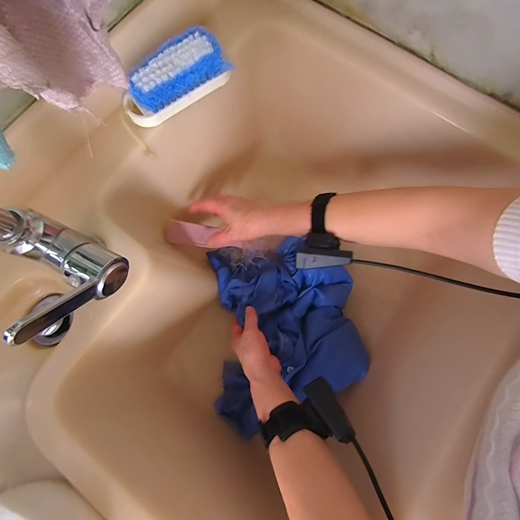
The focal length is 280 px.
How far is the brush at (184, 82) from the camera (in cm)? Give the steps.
Opposite edges: (124, 108), (222, 48)
Actual size across the view ≈ 14.4 cm
Size in pixels = √((222 − 124)² + (108 − 48)²) = 115 px
Distance = focal length × actual size / size in pixels = 280 × 14.4 / 115 = 35.1 cm
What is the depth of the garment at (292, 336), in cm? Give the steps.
Opposite edges: (246, 251), (246, 439)
Actual size across the view ≈ 32.8 cm
Size in pixels = 439 − 251 = 188 px
Distance = focal length × actual size / size in pixels = 280 × 32.8 / 188 = 48.9 cm
